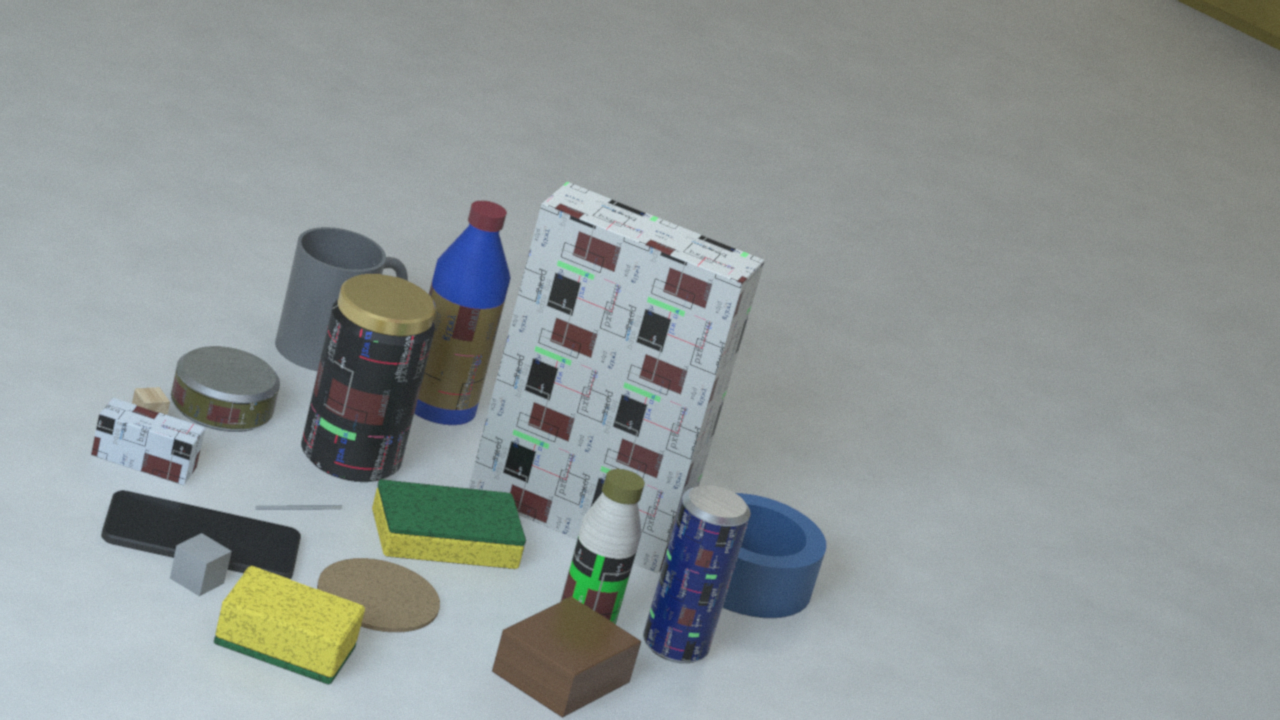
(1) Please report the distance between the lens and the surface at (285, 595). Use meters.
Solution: approx. 2.67 metres
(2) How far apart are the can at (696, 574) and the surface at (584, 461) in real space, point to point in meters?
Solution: approx. 0.18 metres
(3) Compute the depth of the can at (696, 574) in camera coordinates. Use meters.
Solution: approx. 2.75 metres
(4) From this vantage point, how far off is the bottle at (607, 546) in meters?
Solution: approx. 2.74 metres
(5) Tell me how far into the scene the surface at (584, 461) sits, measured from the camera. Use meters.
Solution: approx. 2.89 metres
